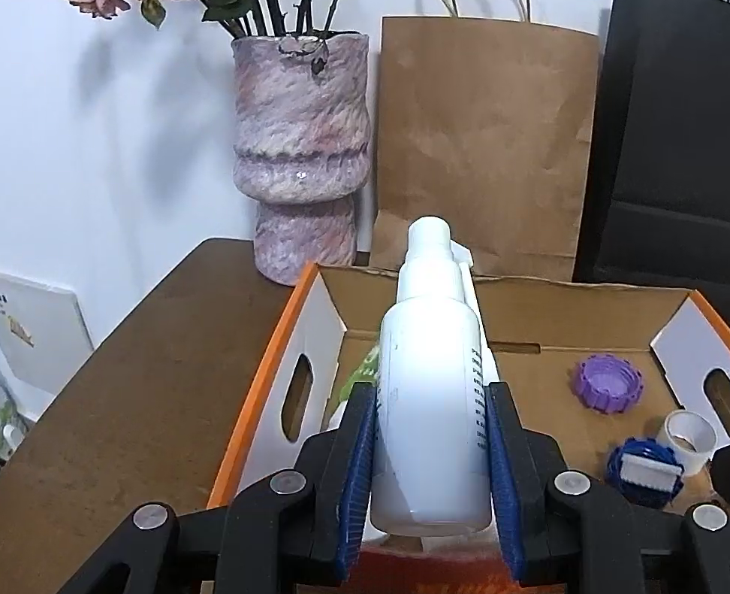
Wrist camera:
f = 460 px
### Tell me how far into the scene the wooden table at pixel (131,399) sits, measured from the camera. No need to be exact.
32 centimetres

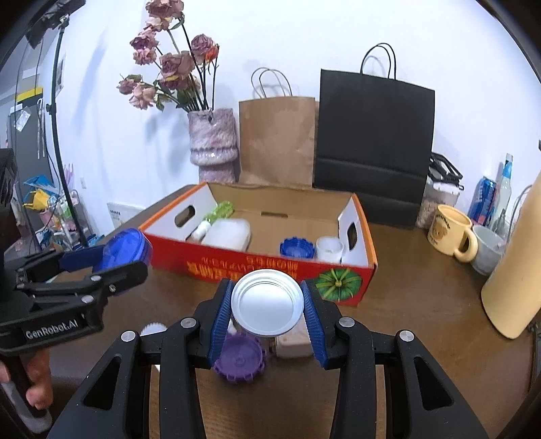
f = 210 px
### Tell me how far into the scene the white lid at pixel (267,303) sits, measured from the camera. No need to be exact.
10 centimetres

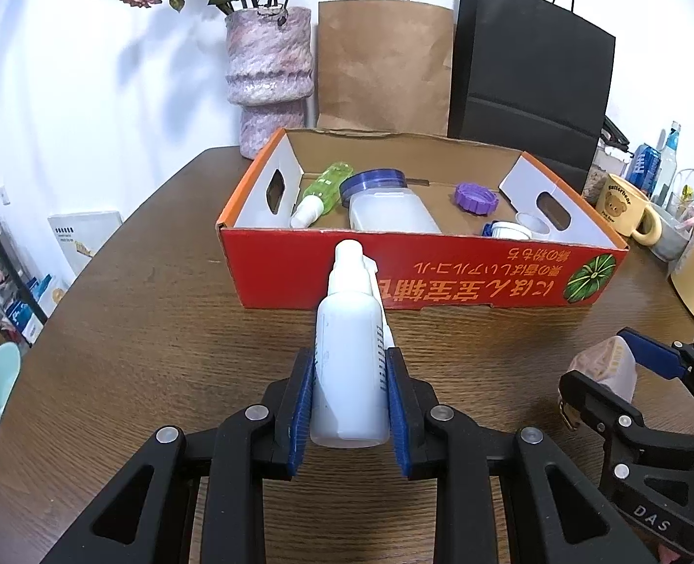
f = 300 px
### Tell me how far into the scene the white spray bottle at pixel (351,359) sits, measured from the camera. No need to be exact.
10 centimetres

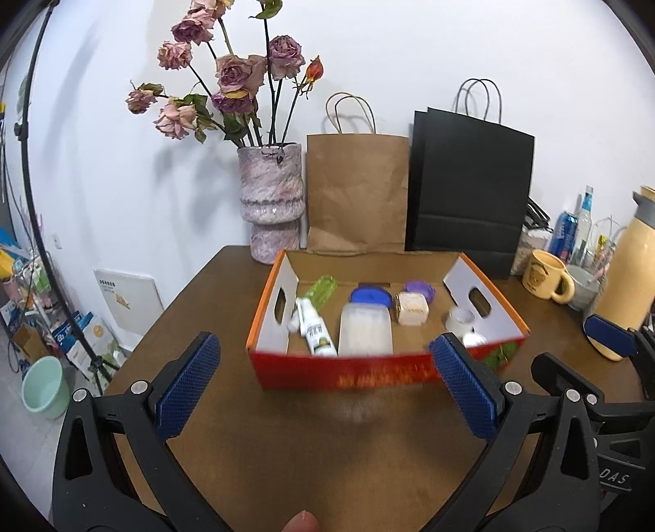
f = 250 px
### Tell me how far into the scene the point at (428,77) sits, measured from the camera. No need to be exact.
39 centimetres

